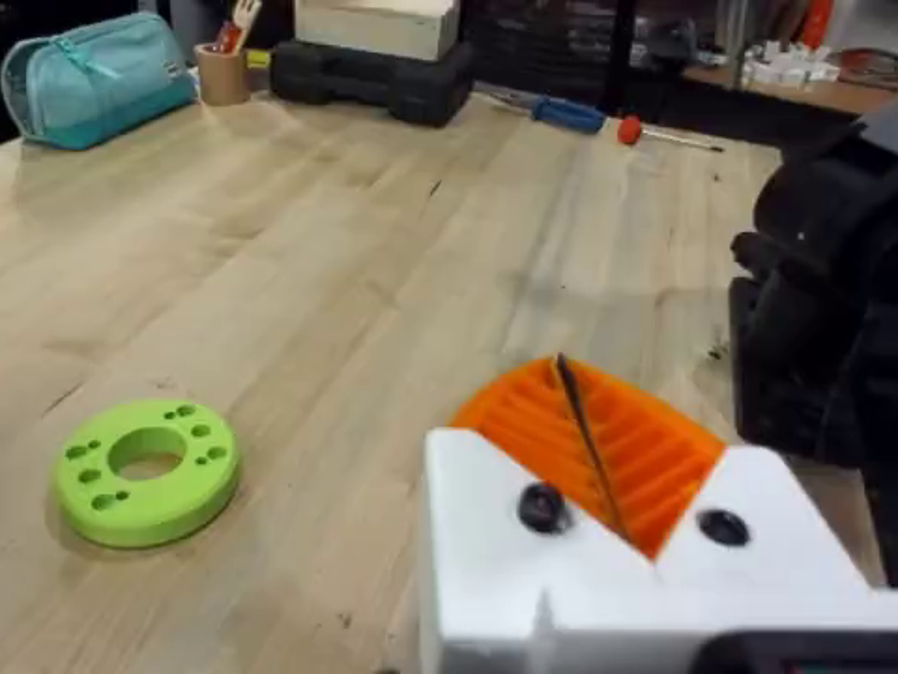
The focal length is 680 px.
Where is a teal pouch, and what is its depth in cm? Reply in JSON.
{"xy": [92, 79], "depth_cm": 67.7}
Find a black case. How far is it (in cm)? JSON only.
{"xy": [371, 70], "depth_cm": 81.8}
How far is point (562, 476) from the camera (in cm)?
12.6
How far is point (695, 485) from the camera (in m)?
0.124
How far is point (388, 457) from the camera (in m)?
0.378
